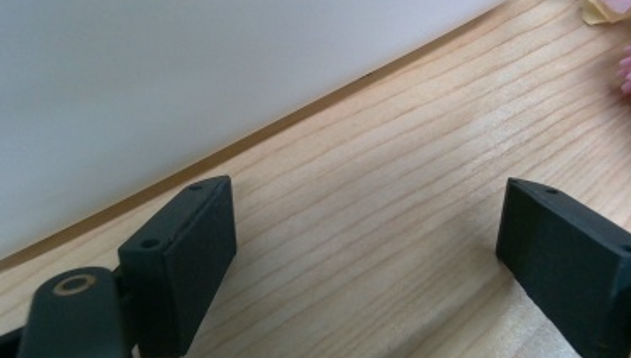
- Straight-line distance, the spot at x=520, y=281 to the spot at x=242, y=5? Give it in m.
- 0.088 m.
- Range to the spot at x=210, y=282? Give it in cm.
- 7.9 cm.
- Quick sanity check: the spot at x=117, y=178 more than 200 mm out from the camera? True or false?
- False.
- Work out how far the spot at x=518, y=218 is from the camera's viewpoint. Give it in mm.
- 81 mm.
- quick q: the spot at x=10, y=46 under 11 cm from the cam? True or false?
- True.
